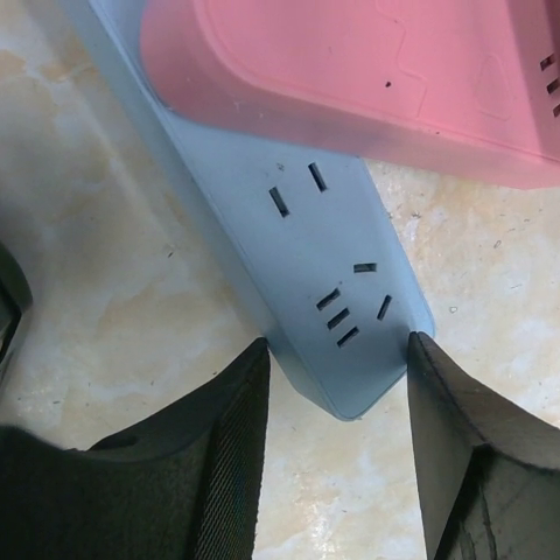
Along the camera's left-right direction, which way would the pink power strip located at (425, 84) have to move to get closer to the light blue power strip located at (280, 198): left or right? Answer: left
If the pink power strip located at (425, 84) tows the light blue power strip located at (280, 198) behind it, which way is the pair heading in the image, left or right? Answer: right
